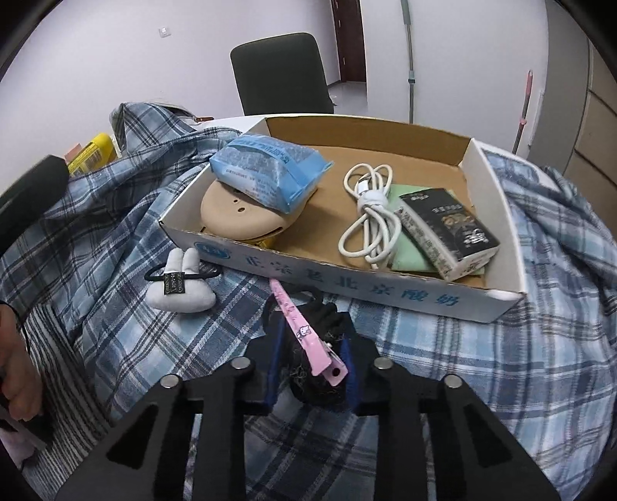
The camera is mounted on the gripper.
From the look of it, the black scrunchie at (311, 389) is ten centimetres from the camera.
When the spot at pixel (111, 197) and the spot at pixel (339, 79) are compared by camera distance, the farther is the spot at pixel (339, 79).
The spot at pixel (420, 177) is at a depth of twenty centimetres.
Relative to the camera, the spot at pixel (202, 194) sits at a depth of nineteen centimetres.
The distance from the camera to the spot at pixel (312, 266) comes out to twelve centimetres.
